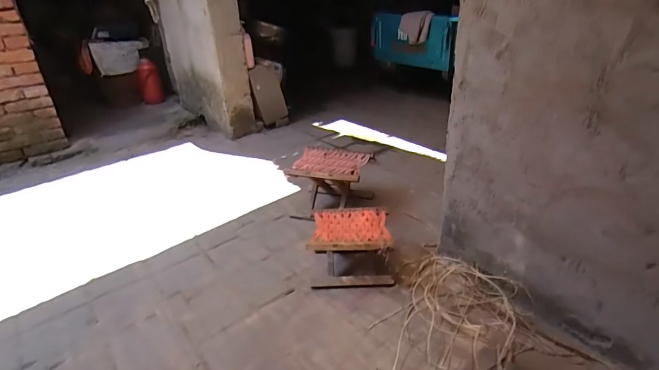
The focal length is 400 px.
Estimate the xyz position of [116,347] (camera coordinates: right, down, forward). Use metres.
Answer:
(-0.635, 0.487, 1.197)

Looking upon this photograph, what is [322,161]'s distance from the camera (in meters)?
1.767

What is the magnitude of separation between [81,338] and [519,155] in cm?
141.8

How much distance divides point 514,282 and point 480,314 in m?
0.153

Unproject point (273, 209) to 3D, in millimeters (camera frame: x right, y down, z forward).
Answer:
(-263, 117, 1881)

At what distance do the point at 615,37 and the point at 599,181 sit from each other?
32.8 cm

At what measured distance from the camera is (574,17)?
873 millimetres

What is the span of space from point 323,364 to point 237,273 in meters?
0.529

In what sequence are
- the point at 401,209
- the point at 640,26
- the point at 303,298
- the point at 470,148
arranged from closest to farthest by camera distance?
the point at 640,26 < the point at 470,148 < the point at 303,298 < the point at 401,209

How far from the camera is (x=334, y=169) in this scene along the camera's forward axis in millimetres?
1686

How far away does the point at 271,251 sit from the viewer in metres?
1.609

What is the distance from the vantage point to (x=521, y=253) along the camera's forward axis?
120.4cm

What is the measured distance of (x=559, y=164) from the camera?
102.3 centimetres

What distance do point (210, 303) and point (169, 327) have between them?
13.9cm

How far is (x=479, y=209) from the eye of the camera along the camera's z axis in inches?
50.03

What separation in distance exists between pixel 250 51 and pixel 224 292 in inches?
70.02

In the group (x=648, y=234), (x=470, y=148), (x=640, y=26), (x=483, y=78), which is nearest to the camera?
(x=640, y=26)

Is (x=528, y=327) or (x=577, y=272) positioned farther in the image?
(x=528, y=327)

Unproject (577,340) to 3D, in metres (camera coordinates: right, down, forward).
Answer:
(0.716, 0.448, 1.156)

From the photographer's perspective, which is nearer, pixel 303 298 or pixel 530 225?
pixel 530 225

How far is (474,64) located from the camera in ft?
3.595

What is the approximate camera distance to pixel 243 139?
2.774m

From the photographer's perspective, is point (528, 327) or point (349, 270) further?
point (349, 270)
